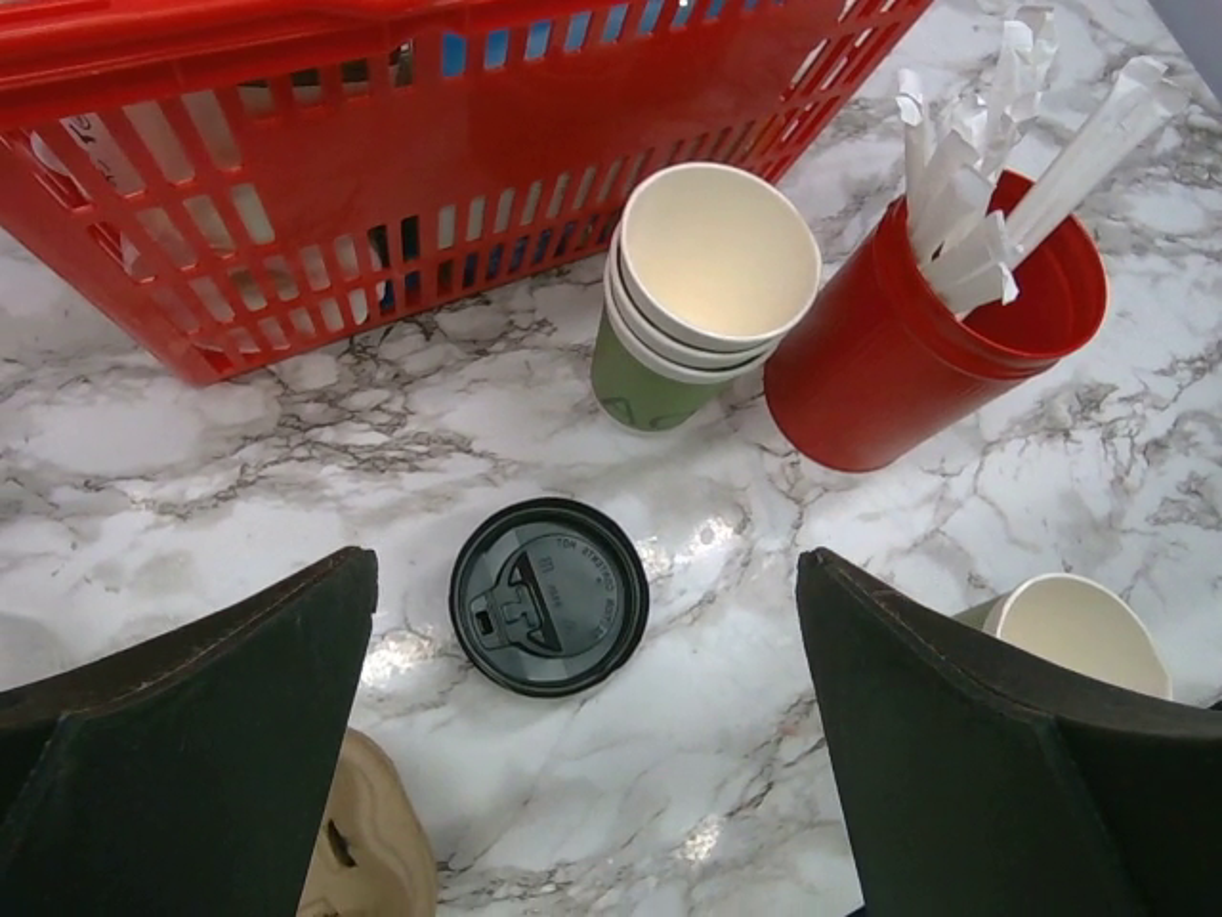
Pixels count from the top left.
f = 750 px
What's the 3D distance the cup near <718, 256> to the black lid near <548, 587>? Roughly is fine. 7 inches
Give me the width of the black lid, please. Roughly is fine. 4 inches
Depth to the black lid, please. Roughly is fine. 14 inches
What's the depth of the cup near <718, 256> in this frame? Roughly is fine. 13 inches
